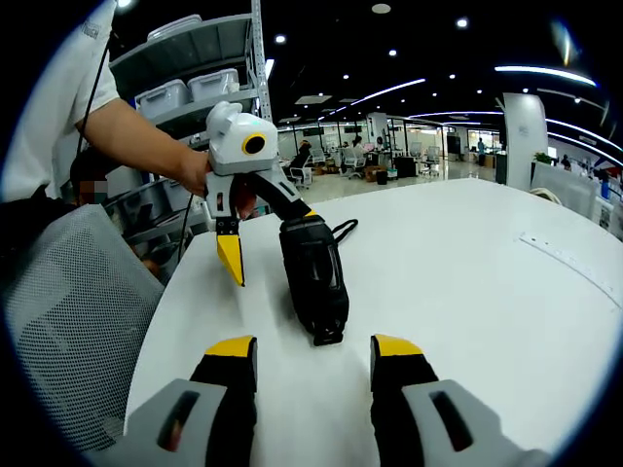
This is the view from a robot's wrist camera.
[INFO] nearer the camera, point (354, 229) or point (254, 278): point (254, 278)
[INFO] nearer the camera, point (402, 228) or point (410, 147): point (402, 228)
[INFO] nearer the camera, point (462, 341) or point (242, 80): point (462, 341)
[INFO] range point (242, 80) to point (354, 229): 115.0in
